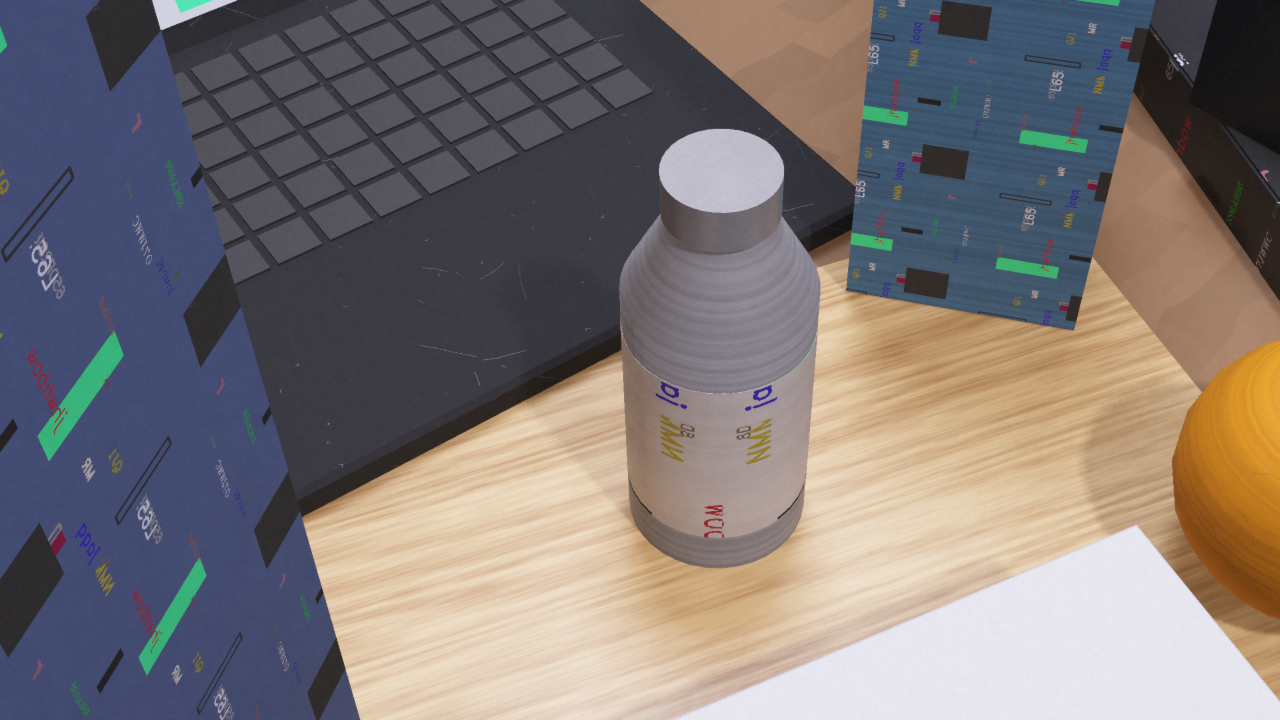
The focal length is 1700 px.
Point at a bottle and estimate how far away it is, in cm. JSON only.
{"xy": [718, 356], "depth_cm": 41.9}
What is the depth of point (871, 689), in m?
0.39
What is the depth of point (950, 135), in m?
0.50
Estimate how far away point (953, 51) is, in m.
0.48
